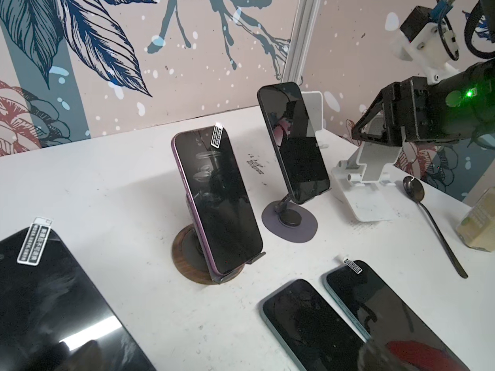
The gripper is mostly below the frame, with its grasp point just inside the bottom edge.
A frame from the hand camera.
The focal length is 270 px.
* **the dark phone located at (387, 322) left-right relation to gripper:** Right.
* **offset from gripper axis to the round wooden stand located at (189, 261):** Left by 43 millimetres, down by 115 millimetres.
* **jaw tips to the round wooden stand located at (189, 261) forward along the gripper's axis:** 190 millimetres.
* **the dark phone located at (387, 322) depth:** 290 millimetres.
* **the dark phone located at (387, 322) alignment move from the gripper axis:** Right by 175 millimetres, down by 155 millimetres.
